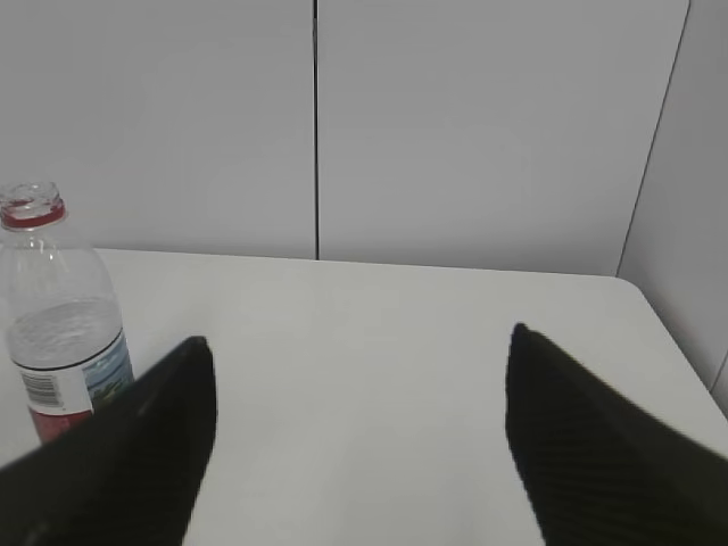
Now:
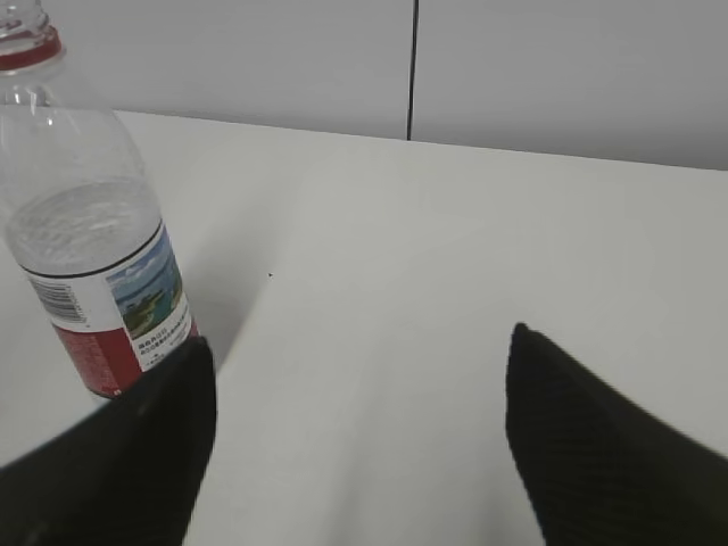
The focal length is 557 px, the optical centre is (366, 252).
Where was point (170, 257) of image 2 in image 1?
[126, 355]
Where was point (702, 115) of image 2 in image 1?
[537, 233]
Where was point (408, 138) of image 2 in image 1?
[317, 258]
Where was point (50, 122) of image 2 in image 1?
[51, 257]
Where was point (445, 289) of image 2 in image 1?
[346, 376]
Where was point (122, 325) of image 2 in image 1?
[90, 408]
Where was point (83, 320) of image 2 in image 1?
[60, 404]
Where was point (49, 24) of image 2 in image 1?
[59, 197]
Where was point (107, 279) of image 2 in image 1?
[83, 370]
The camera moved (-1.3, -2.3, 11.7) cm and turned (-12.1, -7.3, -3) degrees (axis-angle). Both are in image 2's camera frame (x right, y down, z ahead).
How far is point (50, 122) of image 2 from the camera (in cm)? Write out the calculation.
Match in image 1: (51, 257)
Lens distortion: small
Corrected for the turn = (51, 257) rotated by (12.1, 7.3, 3) degrees = (136, 127)
Parallax in x = 136 − 50 = 86 px
Pixels from centre = 136 − 366 = -230 px
Depth = (focal length × move right − pixels from centre × move ahead) ÷ parallax = (557 × (-1.3) − (-230) × 11.7) ÷ 86 = (-724.1 − (-2691)) ÷ 86 = 1966.9 ÷ 86 = 22.9 cm
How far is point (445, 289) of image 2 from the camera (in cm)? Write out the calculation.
Match in image 1: (346, 376)
Lens distortion: small
Corrected for the turn = (346, 376) rotated by (12.1, 7.3, 3) degrees = (414, 257)
Parallax in y = 257 − 289 = -32 px
Pixels from centre = 257 − 252 = 5 px
Depth = (focal length × move down − pixels from centre × move ahead) ÷ parallax = (557 × (-2.3) − 5 × 11.7) ÷ (-32) = (-1281.1 − 58.5) ÷ (-32) = -1339.6 ÷ (-32) = 41.9 cm
